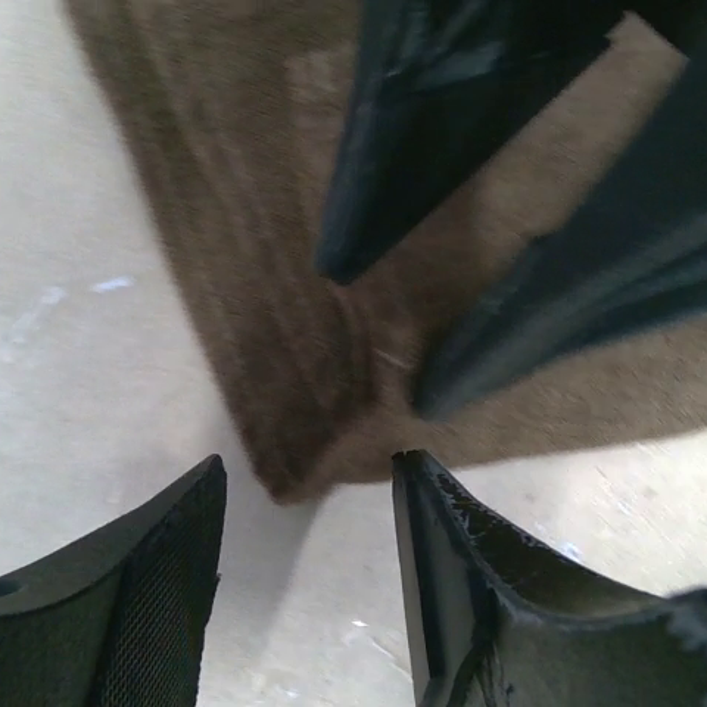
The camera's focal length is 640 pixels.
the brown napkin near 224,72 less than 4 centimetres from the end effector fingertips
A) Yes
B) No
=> B
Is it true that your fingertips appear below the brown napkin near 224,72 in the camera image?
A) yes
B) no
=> A
